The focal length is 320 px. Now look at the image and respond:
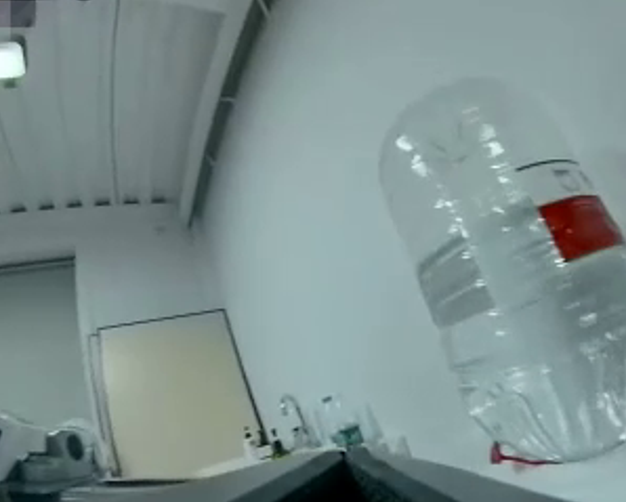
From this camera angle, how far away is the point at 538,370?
0.24 metres

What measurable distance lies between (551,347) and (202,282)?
2.49 m

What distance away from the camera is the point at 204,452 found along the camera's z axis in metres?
1.64

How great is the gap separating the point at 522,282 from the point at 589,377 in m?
0.11

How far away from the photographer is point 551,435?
0.22m

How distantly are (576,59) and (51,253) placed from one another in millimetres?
3110

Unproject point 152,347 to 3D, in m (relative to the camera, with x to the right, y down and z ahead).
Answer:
(-1.070, 0.612, 1.935)

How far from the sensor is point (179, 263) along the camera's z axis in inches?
98.62

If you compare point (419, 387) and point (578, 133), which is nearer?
point (578, 133)

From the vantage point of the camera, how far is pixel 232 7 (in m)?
1.37

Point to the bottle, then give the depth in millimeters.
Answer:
(534,303), 244 millimeters

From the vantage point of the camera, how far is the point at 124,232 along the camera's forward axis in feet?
8.21

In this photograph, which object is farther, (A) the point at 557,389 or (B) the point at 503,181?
(B) the point at 503,181

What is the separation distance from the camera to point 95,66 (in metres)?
1.54

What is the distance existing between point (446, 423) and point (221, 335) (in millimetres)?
1781

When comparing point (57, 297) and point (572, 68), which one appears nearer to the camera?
point (572, 68)

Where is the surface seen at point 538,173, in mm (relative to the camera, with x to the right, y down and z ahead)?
(218, -82, 266)

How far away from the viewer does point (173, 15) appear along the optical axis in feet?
4.82
